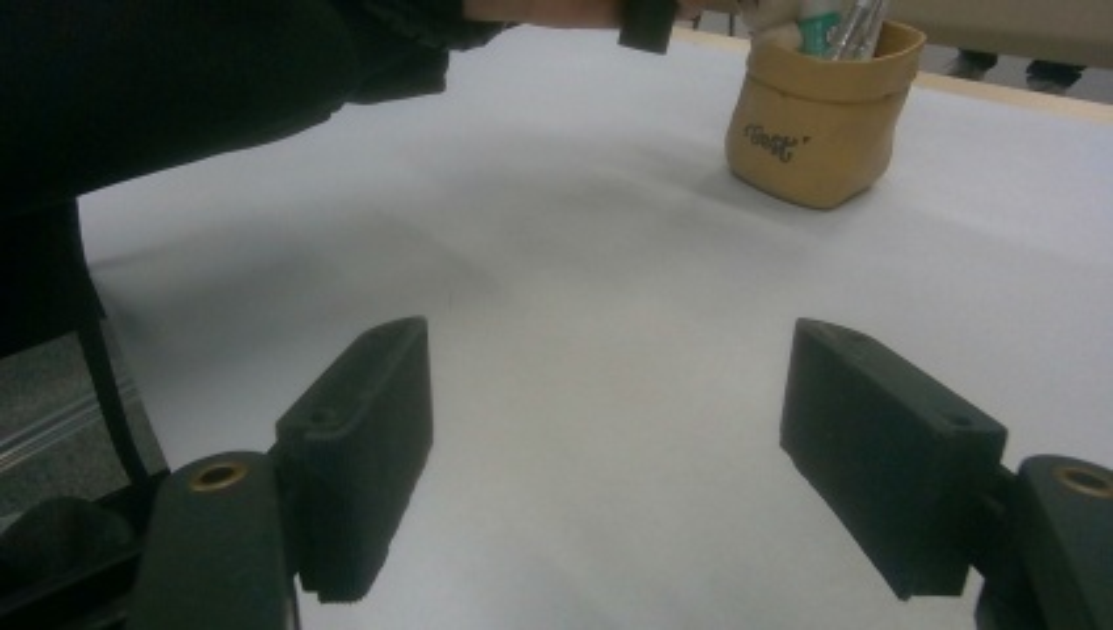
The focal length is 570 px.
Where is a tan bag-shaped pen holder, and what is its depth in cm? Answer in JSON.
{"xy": [817, 111], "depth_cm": 26.8}
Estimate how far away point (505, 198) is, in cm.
33.7
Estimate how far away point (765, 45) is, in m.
0.276
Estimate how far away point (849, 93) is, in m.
0.258
